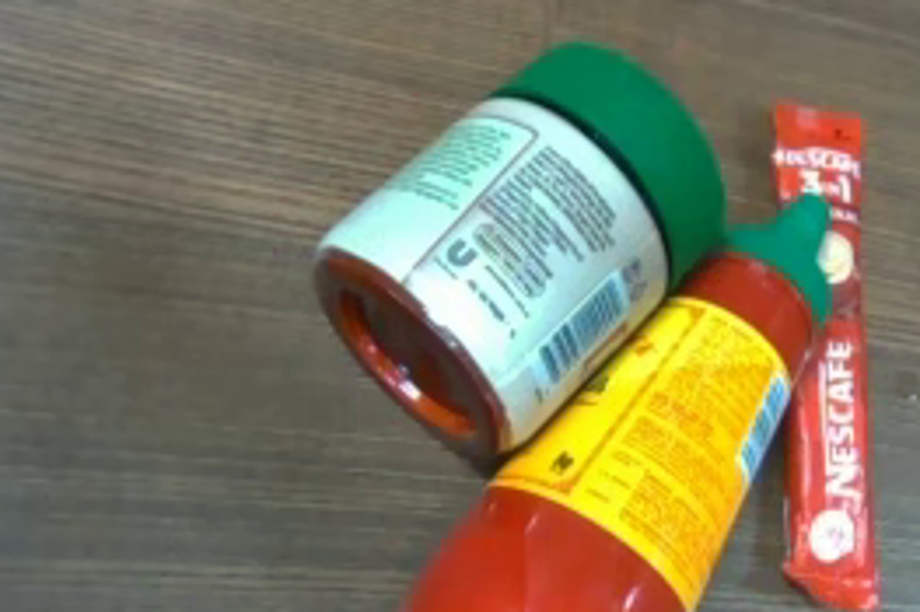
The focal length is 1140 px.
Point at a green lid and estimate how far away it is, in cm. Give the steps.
Position in the image: (582, 78)
Opposite edges: (551, 53), (718, 241)
Size in the image = √((718 - 551)² + (241 - 53)²) = 251 px
True size ≈ 6.1 cm
Distance from the camera = focal length × true size / size in the image = 1140 × 6.1 / 251 = 27.7 cm
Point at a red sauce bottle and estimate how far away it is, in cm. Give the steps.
Position in the image: (564, 578)
Opposite edges: (556, 417), (725, 529)
Size in the image = √((725 - 556)² + (529 - 417)²) = 203 px
True size ≈ 4.8 cm
Distance from the camera = focal length × true size / size in the image = 1140 × 4.8 / 203 = 27.0 cm
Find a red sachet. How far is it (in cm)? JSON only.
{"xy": [830, 564], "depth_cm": 32.3}
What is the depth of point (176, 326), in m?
0.28
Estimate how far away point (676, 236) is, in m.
0.27
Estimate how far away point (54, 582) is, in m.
0.26
